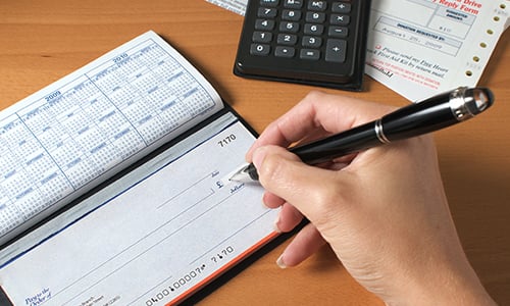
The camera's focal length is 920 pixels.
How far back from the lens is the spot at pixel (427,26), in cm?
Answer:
61.7
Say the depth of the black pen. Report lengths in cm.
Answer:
45.1
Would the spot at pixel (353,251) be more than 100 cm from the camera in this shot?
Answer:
no
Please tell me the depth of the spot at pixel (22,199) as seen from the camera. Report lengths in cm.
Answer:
52.4
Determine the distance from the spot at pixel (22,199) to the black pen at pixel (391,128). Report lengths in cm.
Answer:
21.5
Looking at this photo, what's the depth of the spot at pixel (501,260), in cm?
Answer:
52.1
